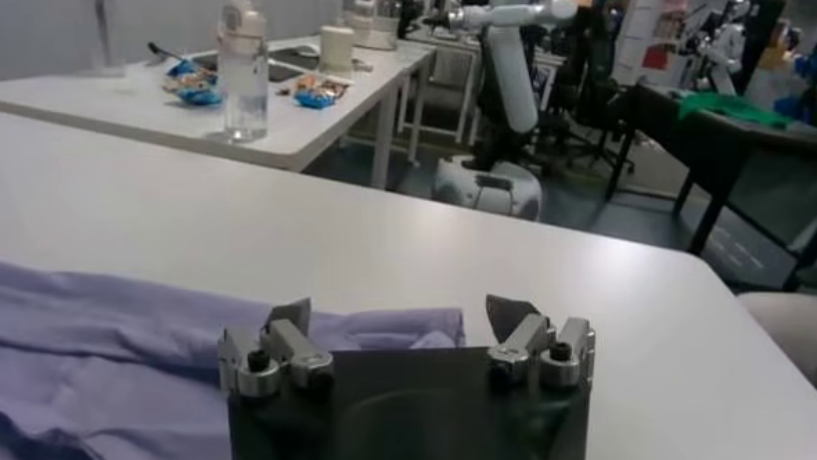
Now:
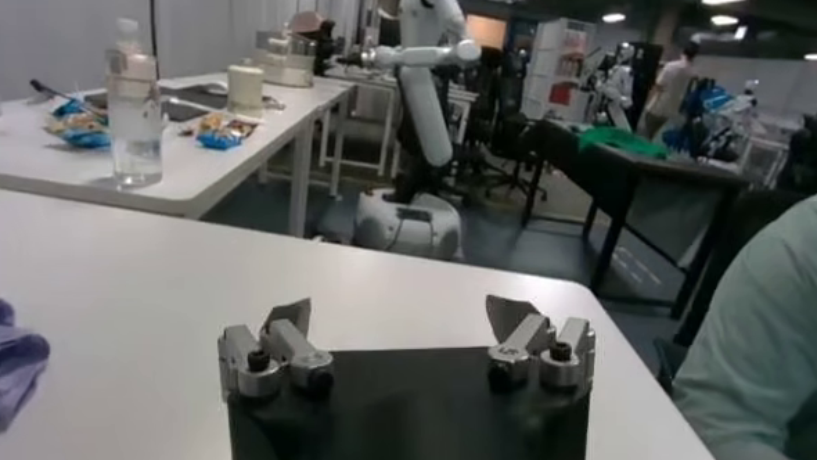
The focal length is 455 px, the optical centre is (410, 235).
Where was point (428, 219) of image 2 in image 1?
[508, 188]
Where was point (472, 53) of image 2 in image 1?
[568, 10]
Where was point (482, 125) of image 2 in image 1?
[568, 91]
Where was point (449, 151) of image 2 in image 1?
[534, 117]
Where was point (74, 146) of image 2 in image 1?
[188, 103]
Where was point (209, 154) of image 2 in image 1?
[307, 112]
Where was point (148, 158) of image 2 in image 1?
[256, 114]
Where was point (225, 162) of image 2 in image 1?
[321, 120]
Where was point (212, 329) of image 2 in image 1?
[324, 275]
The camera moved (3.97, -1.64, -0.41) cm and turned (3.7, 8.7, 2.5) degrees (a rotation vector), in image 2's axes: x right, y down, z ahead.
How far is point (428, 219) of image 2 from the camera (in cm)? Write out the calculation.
Same point in image 1: (508, 188)
Lens distortion: small
Corrected for the turn = (508, 188) rotated by (-3.7, -8.7, -2.5) degrees = (436, 216)
Parallax in x = 436 − 428 = 8 px, too small to triangulate
Estimated depth ≈ 229.4 cm
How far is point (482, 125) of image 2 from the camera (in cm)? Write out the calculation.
Same point in image 1: (568, 91)
Lens distortion: small
Corrected for the turn = (568, 91) rotated by (-3.7, -8.7, -2.5) degrees = (486, 123)
Parallax in x = 486 − 482 = 4 px, too small to triangulate
Estimated depth ≈ 365.8 cm
